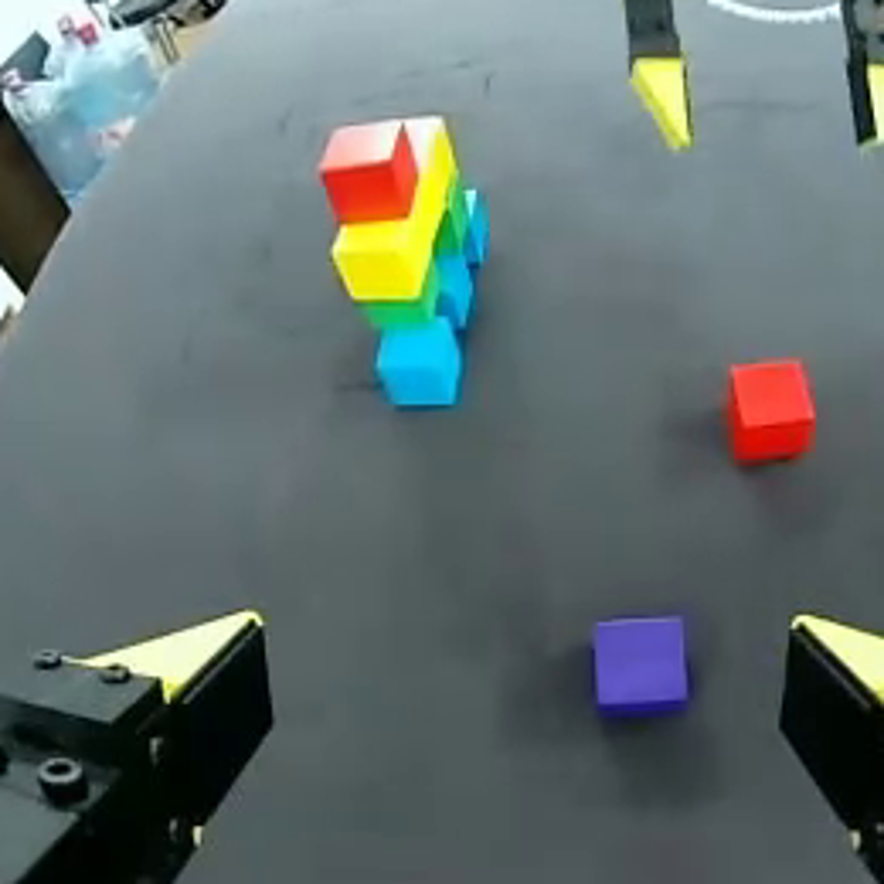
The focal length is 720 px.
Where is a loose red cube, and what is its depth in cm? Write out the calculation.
Pixel: (766, 409)
Endpoints: (770, 362), (770, 460)
Size in the image = 460 − 362 = 98 px
Actual size ≈ 4.1 cm
Depth = focal length × actual size ÷ size in the image = 720 × 4.1 ÷ 98 = 30.1 cm
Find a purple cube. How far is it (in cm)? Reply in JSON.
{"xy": [640, 668], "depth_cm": 22.5}
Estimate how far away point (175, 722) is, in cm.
7.4
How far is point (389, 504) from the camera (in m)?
0.310
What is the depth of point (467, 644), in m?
0.267
